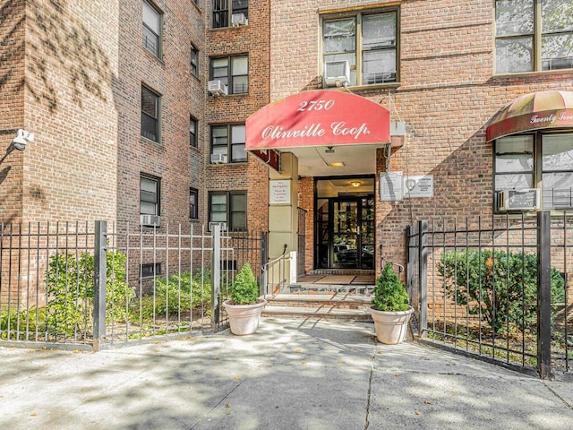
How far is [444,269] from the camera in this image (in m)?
6.54

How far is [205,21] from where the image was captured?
50.1 ft

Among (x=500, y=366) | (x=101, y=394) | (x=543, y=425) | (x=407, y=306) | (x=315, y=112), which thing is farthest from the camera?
(x=315, y=112)

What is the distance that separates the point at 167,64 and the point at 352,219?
797cm

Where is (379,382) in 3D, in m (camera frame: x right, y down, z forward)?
(1.09, 1.96, 4.54)

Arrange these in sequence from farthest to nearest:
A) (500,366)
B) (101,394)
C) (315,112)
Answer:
(315,112) > (500,366) > (101,394)

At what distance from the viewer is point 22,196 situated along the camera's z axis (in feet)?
25.2

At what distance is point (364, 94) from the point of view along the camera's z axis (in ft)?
31.1

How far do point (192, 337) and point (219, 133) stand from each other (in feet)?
33.4

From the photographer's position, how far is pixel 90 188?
31.1 ft

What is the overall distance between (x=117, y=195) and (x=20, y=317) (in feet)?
14.0

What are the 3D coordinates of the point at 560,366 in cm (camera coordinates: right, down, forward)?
(365, 202, 517)

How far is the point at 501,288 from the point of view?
6.61 metres

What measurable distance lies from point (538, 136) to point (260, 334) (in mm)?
7207

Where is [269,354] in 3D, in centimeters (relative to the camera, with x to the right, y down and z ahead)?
(-25, 203, 566)

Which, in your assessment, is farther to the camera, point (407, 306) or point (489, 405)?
point (407, 306)

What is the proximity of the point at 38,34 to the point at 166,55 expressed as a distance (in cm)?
494

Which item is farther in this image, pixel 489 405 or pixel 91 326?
pixel 91 326

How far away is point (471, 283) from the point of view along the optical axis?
22.5 ft

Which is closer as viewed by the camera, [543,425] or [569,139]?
[543,425]

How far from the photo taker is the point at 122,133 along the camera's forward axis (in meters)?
10.6

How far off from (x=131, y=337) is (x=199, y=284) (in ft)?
8.35

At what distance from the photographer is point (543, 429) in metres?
3.42
